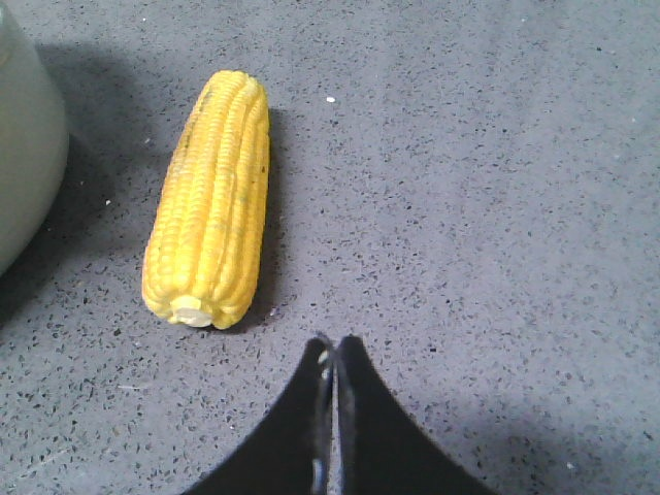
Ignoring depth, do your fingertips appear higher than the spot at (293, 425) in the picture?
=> Yes
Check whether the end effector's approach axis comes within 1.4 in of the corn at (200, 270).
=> No
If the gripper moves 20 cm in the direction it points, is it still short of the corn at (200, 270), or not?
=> No
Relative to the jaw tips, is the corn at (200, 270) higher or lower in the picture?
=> Higher
